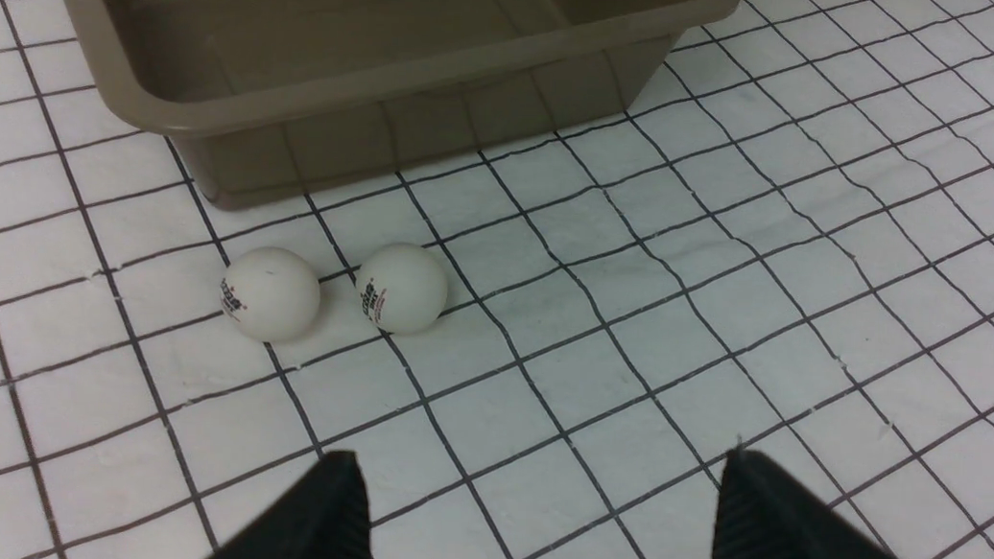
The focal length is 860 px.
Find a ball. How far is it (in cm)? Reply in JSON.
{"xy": [272, 290], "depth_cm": 35.4}
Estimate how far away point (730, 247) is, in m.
0.458
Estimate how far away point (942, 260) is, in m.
0.482
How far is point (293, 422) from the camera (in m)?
0.360
